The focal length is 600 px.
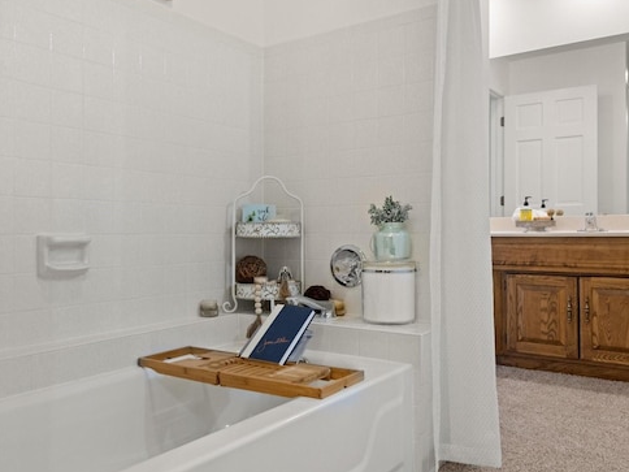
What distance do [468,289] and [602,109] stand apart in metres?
2.61

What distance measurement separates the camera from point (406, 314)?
2266 mm

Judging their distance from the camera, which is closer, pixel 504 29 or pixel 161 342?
pixel 161 342

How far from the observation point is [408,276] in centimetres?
228

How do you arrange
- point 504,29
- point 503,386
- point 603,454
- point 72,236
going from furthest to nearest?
point 504,29
point 503,386
point 603,454
point 72,236

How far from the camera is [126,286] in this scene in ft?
7.18

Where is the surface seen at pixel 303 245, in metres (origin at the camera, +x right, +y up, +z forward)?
(-0.05, -0.04, 2.71)

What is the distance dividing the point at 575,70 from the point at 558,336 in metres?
1.85

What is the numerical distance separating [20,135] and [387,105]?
4.54 feet

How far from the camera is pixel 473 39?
2.17 m

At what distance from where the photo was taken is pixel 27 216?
186 cm

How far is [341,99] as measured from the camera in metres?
2.60

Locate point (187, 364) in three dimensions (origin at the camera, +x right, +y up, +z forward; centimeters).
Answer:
(-44, -45, 205)

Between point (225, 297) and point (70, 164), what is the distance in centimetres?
92

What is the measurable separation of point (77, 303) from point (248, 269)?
79 centimetres

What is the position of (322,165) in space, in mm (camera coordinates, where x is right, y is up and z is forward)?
(36, 308, 2654)

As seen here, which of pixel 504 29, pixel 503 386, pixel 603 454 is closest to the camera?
pixel 603 454

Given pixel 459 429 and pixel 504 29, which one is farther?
pixel 504 29

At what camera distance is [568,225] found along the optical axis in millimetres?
4104

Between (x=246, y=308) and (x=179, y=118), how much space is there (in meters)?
0.88

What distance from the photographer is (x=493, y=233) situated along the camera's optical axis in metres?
4.00

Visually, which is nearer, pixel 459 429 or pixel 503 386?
pixel 459 429

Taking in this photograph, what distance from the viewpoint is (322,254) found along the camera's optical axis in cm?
266
